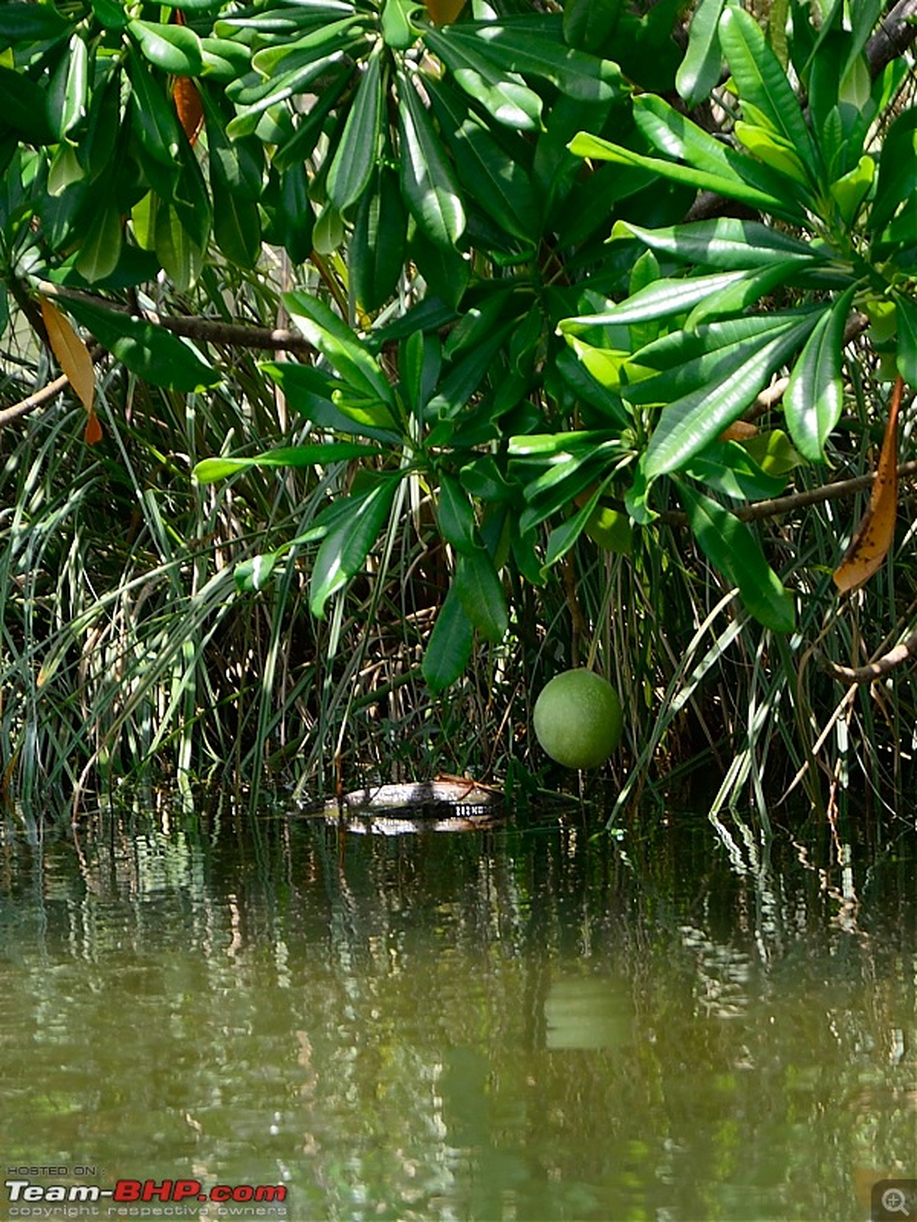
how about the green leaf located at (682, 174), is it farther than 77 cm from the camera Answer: yes
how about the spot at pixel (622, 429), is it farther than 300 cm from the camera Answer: no
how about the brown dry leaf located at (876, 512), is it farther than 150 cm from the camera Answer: yes
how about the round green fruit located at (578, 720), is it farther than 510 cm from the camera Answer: no
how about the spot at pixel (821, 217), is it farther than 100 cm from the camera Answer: yes
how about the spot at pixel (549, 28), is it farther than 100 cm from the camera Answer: yes
